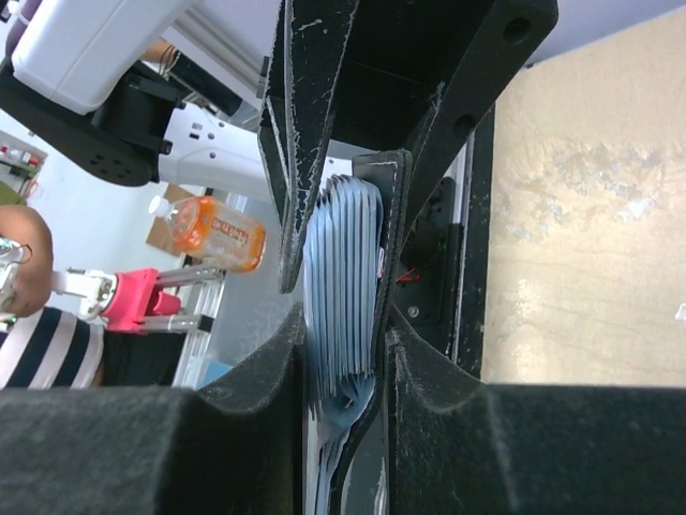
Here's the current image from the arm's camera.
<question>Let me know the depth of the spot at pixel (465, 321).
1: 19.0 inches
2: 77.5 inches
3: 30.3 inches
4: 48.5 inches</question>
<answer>1</answer>
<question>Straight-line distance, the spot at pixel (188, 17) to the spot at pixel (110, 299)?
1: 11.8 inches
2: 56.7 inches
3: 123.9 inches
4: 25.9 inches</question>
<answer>4</answer>
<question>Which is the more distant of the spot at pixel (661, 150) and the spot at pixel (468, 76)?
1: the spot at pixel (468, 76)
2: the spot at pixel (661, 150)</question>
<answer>2</answer>
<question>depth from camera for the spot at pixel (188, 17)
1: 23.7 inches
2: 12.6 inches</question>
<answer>1</answer>
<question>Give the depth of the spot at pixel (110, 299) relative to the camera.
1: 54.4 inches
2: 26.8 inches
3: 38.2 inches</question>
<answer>3</answer>
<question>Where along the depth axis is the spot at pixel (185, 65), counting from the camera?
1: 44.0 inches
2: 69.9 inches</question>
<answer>1</answer>
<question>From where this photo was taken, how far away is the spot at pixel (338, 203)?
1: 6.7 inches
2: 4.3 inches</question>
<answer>2</answer>
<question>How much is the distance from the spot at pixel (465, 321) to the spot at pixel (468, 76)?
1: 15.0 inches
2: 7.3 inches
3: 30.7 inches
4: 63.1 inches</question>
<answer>1</answer>
